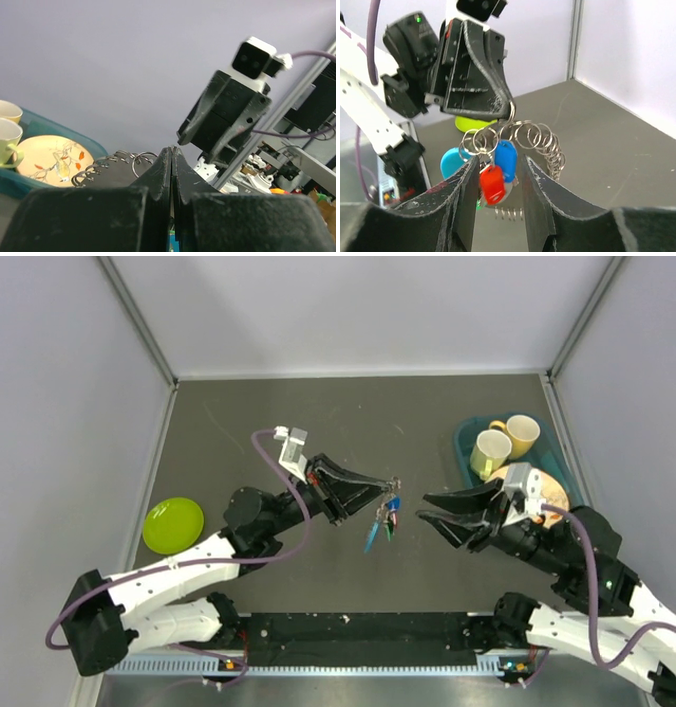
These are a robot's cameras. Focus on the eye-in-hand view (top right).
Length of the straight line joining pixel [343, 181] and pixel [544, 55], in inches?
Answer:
32.9 inches.
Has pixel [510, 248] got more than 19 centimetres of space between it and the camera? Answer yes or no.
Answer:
Yes.
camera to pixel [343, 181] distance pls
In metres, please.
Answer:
0.638 metres.
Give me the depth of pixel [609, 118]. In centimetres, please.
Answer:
79.4 centimetres.
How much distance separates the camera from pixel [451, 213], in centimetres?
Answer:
7.1 centimetres.
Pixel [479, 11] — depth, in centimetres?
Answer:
26.4 centimetres.
